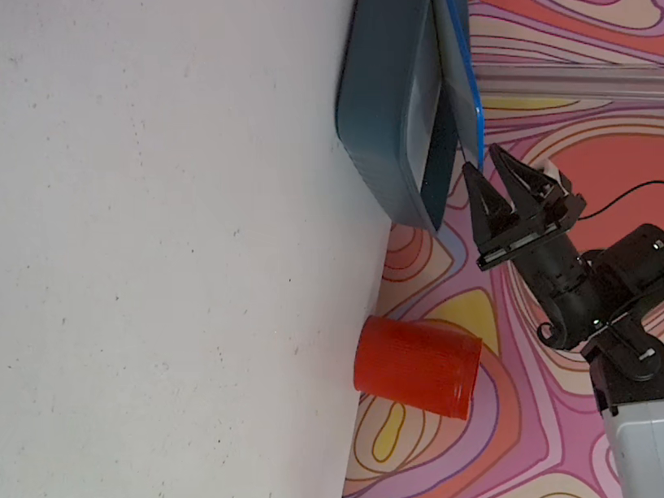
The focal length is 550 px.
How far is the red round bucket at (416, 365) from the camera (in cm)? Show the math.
Real span ≈ 10.9 cm
Edge pixels: (408, 405), (426, 322)
Span in pixels = √((426 - 408)² + (405 - 322)²) = 85 px
Depth = focal length · real span / span in pixels = 550 · 10.9 / 85 = 70.5 cm
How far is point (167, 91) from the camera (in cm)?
28.6
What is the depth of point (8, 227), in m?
0.21
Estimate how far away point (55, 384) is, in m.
0.25
